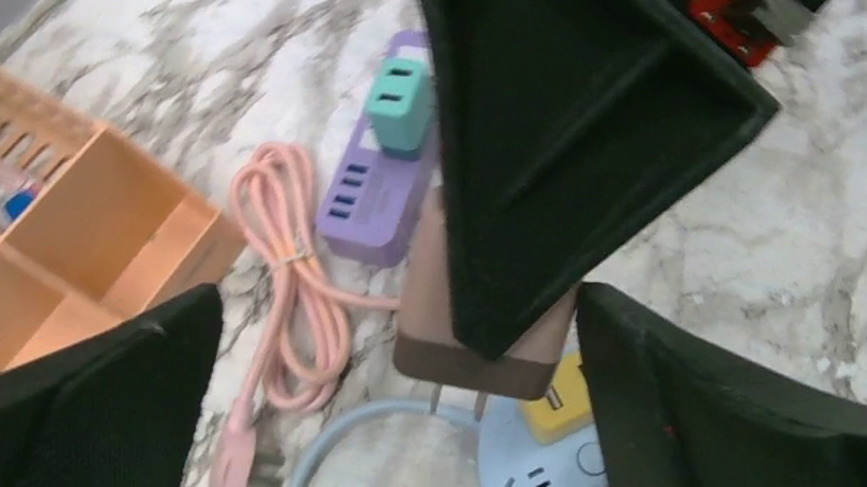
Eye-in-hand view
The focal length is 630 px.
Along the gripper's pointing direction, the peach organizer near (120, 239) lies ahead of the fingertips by 15.5 centimeters.
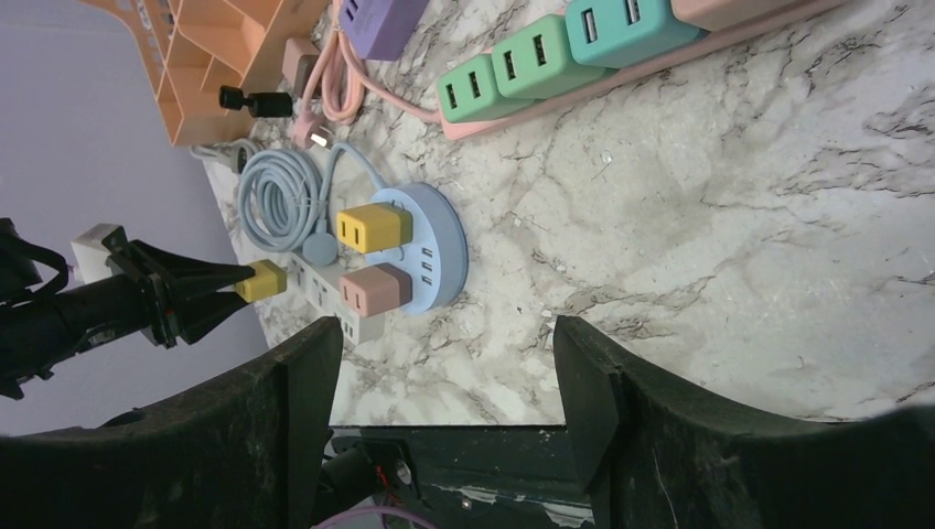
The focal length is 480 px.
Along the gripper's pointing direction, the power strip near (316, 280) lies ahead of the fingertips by 24.5 centimeters.
